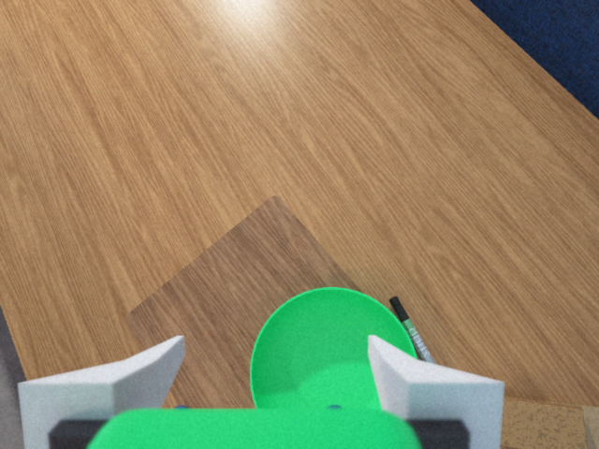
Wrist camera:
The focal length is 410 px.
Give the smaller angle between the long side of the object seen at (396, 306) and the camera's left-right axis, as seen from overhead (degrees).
~64°
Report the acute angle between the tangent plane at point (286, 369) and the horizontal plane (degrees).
~27°
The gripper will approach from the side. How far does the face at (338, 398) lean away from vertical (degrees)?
~90°
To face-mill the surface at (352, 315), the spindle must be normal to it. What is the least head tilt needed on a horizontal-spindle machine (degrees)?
~57°
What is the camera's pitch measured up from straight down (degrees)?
~19°
